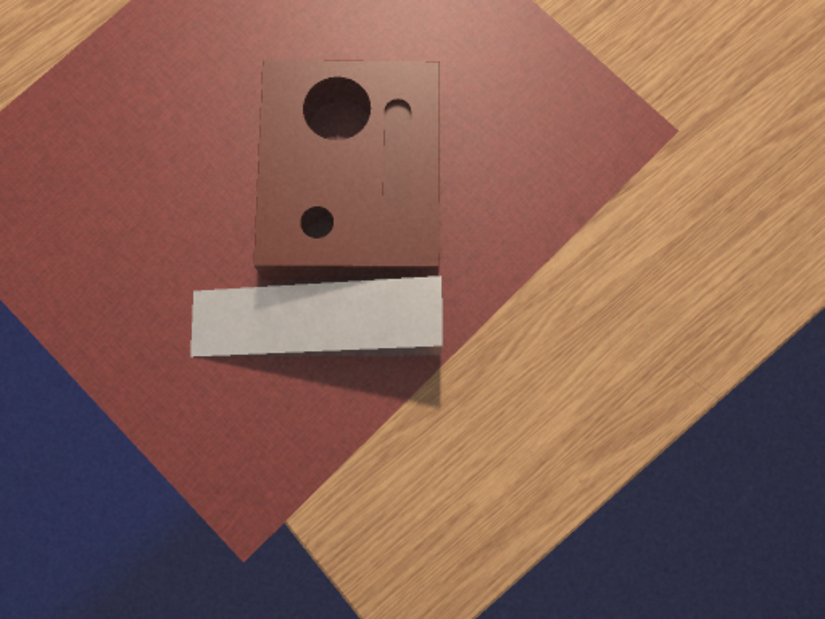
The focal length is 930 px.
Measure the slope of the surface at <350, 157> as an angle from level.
0°.
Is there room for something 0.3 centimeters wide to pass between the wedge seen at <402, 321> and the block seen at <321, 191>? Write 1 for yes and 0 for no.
1
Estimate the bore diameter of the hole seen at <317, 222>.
2.3 centimeters.
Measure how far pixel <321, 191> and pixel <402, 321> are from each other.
10.9 centimeters.
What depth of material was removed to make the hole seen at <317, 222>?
3.2 centimeters.
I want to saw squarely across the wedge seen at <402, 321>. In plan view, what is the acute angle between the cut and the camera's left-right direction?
89°.
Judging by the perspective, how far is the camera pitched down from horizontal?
78°.
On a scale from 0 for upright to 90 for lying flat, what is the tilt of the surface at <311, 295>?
77°.
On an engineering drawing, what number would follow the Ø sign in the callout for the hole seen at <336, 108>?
4.9 centimeters.
